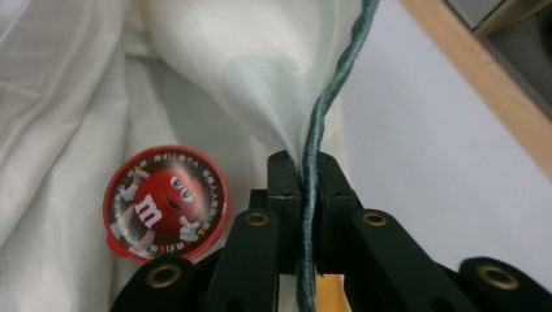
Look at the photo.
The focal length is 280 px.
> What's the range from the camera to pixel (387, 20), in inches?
Maybe 13.1 in.
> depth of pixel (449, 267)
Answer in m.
0.236 m, roughly.
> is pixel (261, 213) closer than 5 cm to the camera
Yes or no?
No
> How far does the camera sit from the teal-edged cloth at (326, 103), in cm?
Its depth is about 11.1 cm.
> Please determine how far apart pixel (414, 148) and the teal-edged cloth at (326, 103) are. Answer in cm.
Estimated: 19.9 cm.
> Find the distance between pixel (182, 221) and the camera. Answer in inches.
About 5.6 in from the camera.
